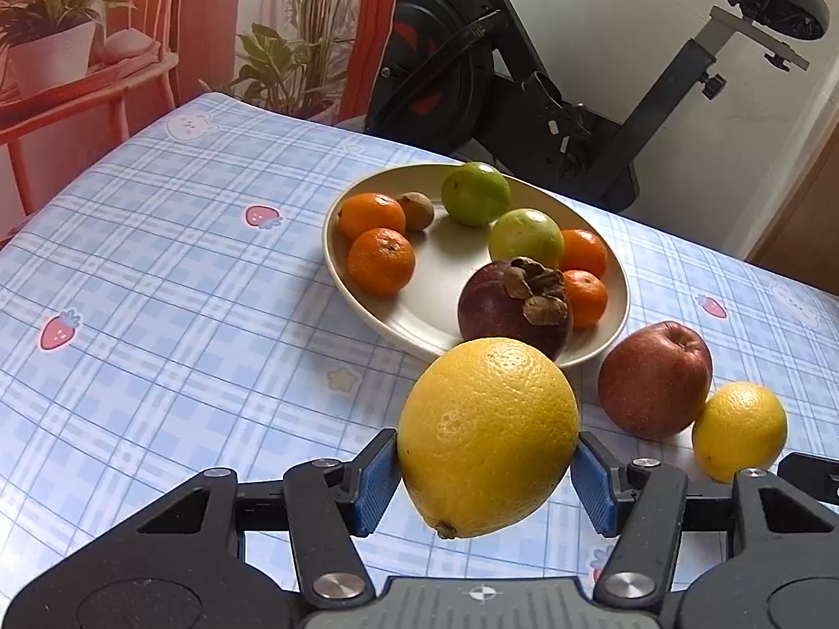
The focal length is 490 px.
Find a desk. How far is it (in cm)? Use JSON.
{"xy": [163, 338], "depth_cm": 22.1}
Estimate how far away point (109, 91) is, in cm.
51.8
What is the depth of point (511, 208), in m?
0.370
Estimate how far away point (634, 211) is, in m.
1.291
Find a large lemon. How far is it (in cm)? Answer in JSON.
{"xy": [487, 436], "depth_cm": 11.5}
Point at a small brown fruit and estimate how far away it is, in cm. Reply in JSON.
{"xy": [417, 209], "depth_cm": 31.3}
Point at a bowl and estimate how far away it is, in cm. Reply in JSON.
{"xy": [341, 271], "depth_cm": 25.9}
